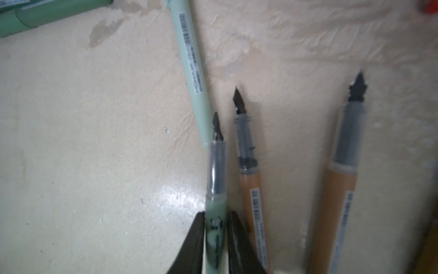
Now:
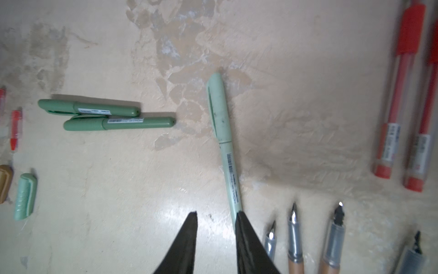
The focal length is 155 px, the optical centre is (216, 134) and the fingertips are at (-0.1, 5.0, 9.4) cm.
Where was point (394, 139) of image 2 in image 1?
out of view
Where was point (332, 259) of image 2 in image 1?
[347, 162]
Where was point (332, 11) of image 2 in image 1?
out of view
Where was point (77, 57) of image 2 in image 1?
out of view
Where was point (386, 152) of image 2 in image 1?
out of view
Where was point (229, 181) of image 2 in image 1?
[186, 58]
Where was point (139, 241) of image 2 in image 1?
[81, 178]
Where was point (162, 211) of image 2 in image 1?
[105, 133]
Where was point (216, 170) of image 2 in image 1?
[171, 60]
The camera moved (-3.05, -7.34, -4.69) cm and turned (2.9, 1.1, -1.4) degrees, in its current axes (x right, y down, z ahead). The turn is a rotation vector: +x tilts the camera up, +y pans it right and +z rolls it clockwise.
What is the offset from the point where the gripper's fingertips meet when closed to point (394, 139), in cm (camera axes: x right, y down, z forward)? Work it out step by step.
In image 1: out of view, so can't triangulate
Depth by eye ≈ 11.0 cm
Right of the camera = (x − centre x) × depth ÷ focal length = (394 − 216) × 11.0 ÷ 155 = 12.6 cm
Down from the camera = (y − centre y) × depth ÷ focal length = (139 − 134) × 11.0 ÷ 155 = 0.4 cm
From the fingertips = (right, down, depth) − fingertips = (12.6, 0.4, 11.0) − (-0.1, 5.0, 9.4) = (12.7, -4.6, 1.6) cm
Between the fingers? no
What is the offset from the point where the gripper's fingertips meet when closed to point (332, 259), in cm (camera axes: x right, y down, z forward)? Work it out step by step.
In image 1: (347, 162)
Lens distortion: small
Corrected for the turn = (347, 162) rotated by (-2.9, -1.1, 1.4) degrees = (343, 173)
Disparity in y = 173 − 259 = -86 px
Pixels from centre = 173 − 134 = 39 px
Depth = (focal length × move down − pixels from centre × move ahead) ÷ disparity = (155 × (-7.34) − 39 × (-4.69)) ÷ (-86) = (-1137.7 − (-182.91)) ÷ (-86) = -954.79 ÷ (-86) = 11.1 cm
Right of the camera ≈ 8.4 cm
Down from the camera ≈ 8.4 cm
From the fingertips = (right, down, depth) − fingertips = (8.4, 8.4, 11.1) − (-0.1, 5.0, 9.4) = (8.5, 3.4, 1.7) cm
Between the fingers? no
